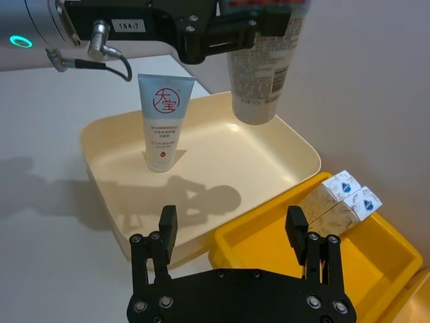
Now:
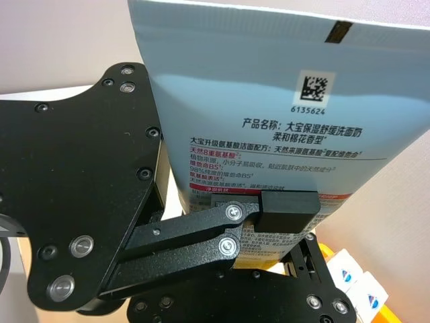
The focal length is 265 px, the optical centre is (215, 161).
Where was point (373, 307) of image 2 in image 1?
[368, 208]
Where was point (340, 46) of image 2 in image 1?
out of view
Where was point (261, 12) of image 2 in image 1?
out of view
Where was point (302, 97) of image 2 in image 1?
out of view
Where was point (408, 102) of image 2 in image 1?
out of view
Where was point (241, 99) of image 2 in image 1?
out of view
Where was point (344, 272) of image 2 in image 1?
[344, 185]
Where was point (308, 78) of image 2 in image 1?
out of view
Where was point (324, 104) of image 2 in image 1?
out of view
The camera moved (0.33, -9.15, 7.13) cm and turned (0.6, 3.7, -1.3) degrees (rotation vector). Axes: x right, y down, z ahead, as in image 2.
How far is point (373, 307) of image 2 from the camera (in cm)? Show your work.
Match in image 1: (368, 208)
Lens distortion: small
Without the rotation = (368, 208) rotated by (-0.6, -3.7, 1.3) degrees = (345, 212)
Shift in y = 212 - 307 = -95 px
Pixels from centre = 212 - 161 = 51 px
Depth = (focal length × move down - pixels from centre × move ahead) / shift = (265 × (-9.15) - 51 × 7.13) / (-95) = (-2424.75 - 363.63) / (-95) = -2788.38 / (-95) = 29.4 cm
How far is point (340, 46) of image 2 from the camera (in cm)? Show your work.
Match in image 1: out of view, so can't triangulate
Depth by eye ≈ 4.9 cm
